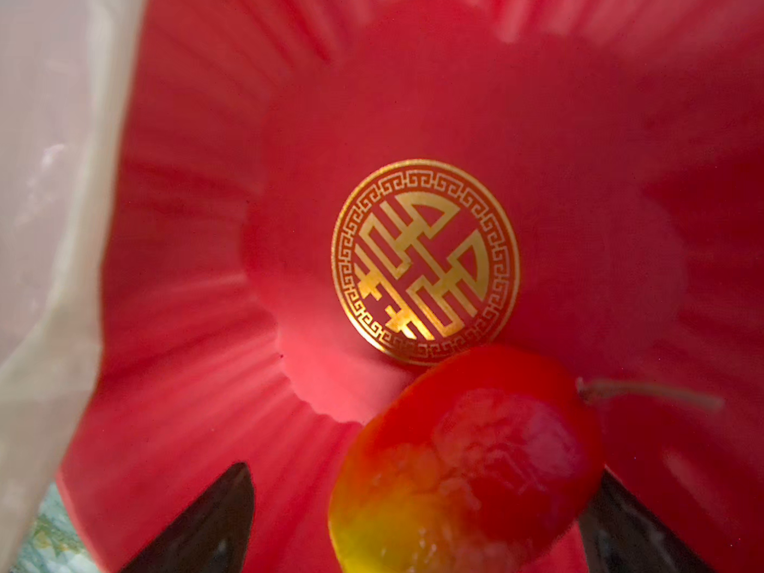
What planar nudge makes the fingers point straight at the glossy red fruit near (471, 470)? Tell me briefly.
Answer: Just 0.013 metres right and 0.018 metres up.
